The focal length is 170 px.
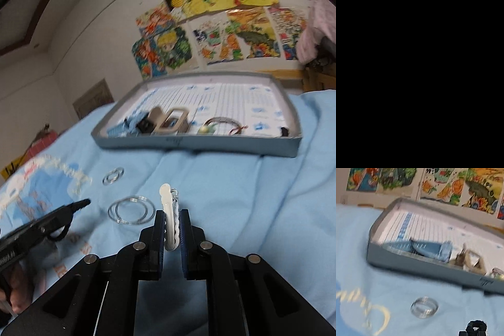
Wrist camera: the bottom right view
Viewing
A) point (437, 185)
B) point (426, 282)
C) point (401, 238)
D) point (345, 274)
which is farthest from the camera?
point (437, 185)

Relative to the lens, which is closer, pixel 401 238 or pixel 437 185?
pixel 401 238

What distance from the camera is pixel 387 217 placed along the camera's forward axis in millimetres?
358

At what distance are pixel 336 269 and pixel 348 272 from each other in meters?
0.017

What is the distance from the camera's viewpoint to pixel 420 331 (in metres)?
0.168

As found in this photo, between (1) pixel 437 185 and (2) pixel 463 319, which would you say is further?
(1) pixel 437 185

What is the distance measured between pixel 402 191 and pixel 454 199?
0.349 metres

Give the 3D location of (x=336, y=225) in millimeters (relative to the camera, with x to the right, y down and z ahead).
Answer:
(-157, -55, 296)

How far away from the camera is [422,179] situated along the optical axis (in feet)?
3.612

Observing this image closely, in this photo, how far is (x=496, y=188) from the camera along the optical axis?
41.89 inches

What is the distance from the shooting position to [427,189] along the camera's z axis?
1.116 m

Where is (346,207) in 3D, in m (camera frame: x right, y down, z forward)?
(-0.185, -0.115, 0.397)

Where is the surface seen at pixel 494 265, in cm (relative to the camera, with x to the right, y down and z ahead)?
(15.4, 2.6, 34.1)

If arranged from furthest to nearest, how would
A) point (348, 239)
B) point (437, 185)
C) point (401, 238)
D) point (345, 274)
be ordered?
point (437, 185), point (401, 238), point (348, 239), point (345, 274)

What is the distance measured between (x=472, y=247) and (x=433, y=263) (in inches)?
6.92

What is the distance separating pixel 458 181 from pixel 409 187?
0.323 m

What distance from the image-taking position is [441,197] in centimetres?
112.1

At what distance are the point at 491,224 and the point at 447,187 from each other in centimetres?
39.2

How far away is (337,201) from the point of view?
118.4cm

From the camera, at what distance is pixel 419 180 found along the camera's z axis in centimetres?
110.5

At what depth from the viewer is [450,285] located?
0.253 m

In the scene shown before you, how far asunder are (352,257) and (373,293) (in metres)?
0.071

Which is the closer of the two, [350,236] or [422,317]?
[422,317]
